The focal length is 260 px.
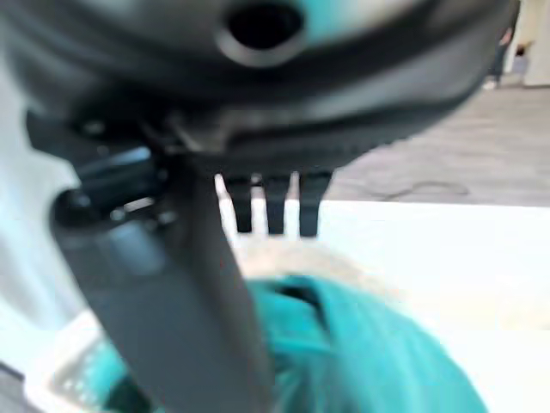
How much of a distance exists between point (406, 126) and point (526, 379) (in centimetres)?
24.7

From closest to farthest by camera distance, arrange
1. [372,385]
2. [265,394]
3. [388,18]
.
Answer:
[388,18], [265,394], [372,385]

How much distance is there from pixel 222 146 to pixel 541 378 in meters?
0.277

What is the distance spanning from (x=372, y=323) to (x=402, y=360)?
2.2 cm

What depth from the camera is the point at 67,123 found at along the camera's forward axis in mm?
50

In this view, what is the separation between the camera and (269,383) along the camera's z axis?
82 mm

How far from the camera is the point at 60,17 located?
0.119 ft

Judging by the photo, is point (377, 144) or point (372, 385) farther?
point (372, 385)

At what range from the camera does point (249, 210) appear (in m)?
0.116

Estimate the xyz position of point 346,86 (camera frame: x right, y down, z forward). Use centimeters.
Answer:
(1.3, -2.2, 4.5)

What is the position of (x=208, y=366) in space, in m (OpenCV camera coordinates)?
(-0.016, 0.038, 0.065)

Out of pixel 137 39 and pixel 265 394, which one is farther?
pixel 265 394

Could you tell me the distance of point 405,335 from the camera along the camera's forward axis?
0.144 m

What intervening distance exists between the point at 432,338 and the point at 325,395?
0.077 metres

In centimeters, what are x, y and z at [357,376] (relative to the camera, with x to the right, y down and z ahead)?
(4.1, 7.9, 12.8)

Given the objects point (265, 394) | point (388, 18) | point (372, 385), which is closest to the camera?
point (388, 18)

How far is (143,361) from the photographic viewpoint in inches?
2.23

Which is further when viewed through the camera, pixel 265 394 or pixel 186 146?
pixel 265 394

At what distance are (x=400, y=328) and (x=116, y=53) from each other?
0.170 m

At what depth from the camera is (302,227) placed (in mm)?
133

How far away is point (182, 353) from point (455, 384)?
0.144 metres

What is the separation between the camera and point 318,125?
0.169ft

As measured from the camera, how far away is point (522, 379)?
0.613 ft
